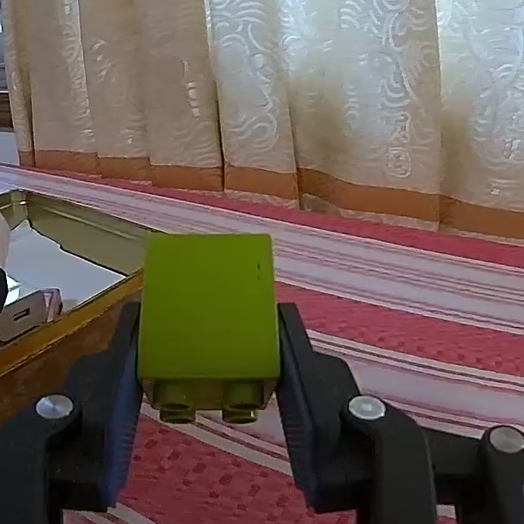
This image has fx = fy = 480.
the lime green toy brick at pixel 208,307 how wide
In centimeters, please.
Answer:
3.1 cm
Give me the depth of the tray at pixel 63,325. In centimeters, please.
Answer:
22.2 cm
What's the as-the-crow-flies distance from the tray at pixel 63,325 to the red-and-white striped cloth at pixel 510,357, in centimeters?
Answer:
27.6 cm
